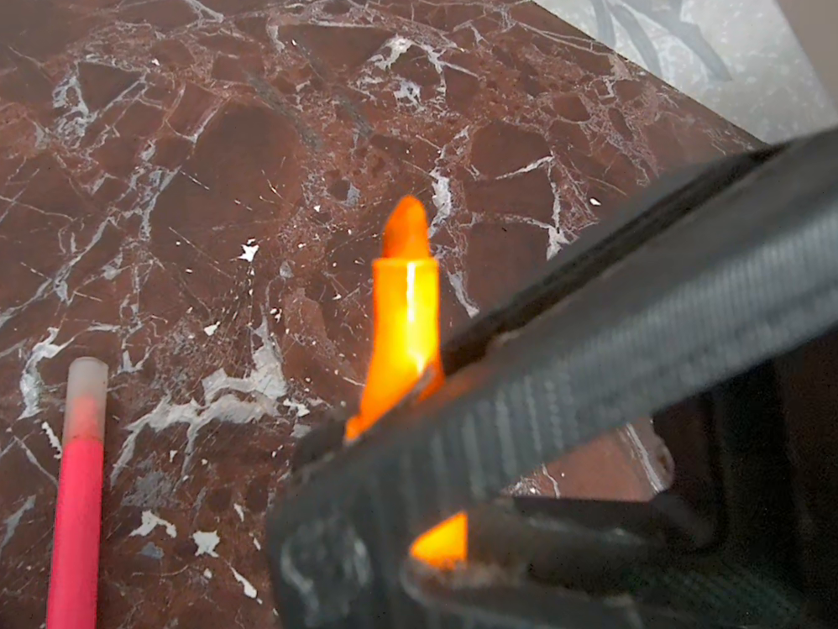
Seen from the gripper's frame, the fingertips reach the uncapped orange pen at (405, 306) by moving two millimetres to the right, fifty-five millimetres up and one millimetre back.
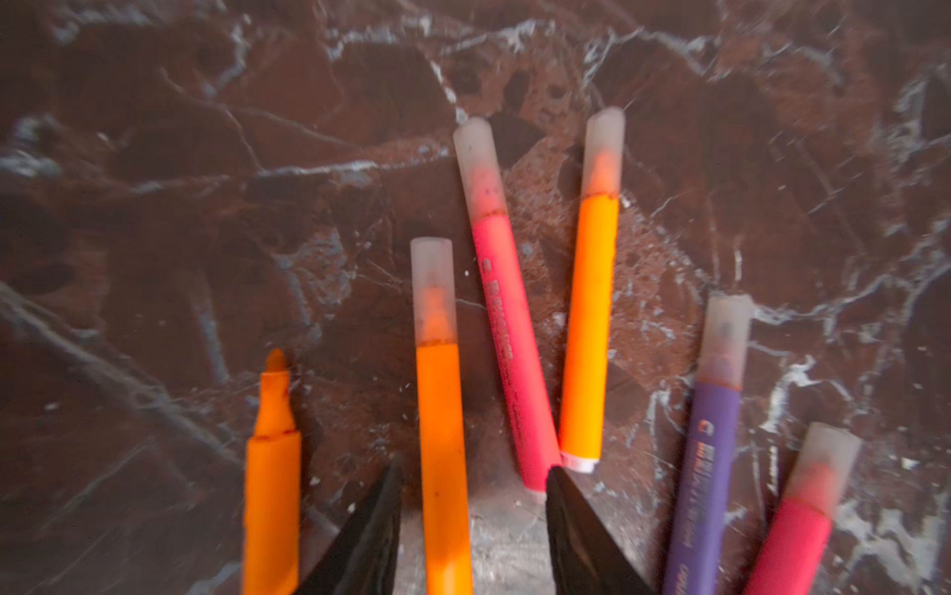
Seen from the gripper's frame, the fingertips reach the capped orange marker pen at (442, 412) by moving ten millimetres to the left, five millimetres up and twenty-three millimetres forward.
